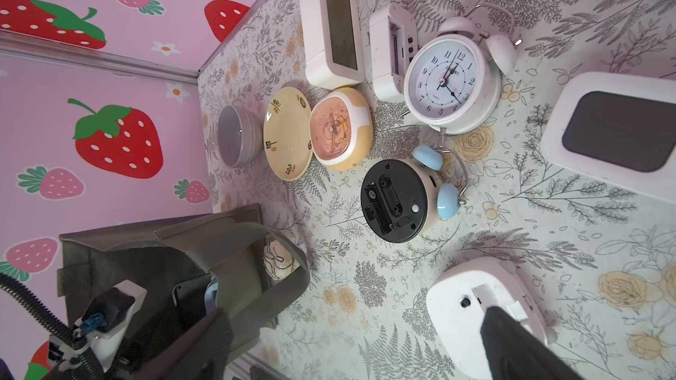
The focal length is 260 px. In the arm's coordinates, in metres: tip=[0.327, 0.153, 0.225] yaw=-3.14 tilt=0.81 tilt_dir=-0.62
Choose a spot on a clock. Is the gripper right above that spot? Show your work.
Clock: pixel (452, 77)
Where the gripper would land: (499, 228)
Offset right in the picture ≈ -0.032 m
Offset up in the picture ≈ 0.134 m
Picture right, in the arm's axes = (cos(yaw), sin(yaw)) = (cos(-3.14), sin(-3.14)) = (-1.000, -0.002)
Picture up, in the arm's axes = (-sin(yaw), cos(yaw)) = (0.002, -1.000)
Move = offset right × picture right + offset up × picture up = -0.032 × (-1.000, -0.002) + 0.134 × (0.002, -1.000) = (0.032, -0.134) m
Goal = tip + move = (0.327, 0.153) + (0.032, -0.134) = (0.359, 0.019) m
Distance to move = √(0.032² + (-0.134)²) = 0.138 m
Lined up (within 0.02 m)? 0.138 ≥ 0.02, so no
